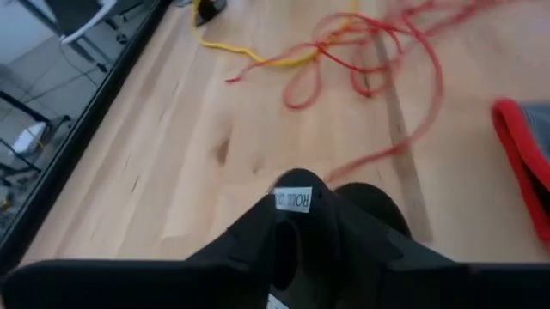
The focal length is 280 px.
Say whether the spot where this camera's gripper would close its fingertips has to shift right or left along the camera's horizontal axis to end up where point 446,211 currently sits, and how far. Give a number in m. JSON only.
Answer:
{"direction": "right", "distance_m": 0.071}

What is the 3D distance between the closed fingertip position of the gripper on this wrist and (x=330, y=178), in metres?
0.065

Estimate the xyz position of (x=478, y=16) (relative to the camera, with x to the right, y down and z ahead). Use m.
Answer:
(0.141, -0.098, 0.192)

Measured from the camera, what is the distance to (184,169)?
0.236 metres

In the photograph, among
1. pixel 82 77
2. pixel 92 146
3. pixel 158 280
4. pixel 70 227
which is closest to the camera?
pixel 158 280

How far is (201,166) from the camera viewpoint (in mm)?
229

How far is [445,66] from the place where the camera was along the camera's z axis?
0.180m

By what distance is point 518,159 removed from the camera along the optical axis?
11.3cm

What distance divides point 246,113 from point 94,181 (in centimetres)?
18.2

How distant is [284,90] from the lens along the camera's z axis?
0.238 metres

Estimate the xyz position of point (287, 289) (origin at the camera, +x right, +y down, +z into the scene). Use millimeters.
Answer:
(3, 44, 92)

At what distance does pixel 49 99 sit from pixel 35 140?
0.999 m

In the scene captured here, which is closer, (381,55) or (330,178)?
(330,178)

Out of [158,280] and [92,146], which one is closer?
[158,280]

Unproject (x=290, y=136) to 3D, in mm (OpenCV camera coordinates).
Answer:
(10, -16, 205)

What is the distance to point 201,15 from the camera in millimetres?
406

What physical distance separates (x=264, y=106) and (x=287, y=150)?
5.9 centimetres

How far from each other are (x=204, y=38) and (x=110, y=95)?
0.518 ft

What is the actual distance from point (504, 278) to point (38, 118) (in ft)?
10.131

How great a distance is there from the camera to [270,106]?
233 mm

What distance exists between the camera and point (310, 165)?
0.182 metres

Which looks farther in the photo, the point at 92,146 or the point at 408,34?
the point at 92,146

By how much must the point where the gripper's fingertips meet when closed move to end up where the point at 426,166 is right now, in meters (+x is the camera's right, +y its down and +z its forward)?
(0.070, -0.014, 0.039)

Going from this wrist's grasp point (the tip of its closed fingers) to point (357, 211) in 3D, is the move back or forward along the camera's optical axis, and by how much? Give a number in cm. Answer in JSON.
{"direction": "back", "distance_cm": 2.6}

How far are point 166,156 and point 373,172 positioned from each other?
0.610 ft

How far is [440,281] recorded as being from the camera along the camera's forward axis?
42mm

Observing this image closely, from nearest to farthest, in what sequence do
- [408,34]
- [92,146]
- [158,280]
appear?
[158,280]
[408,34]
[92,146]
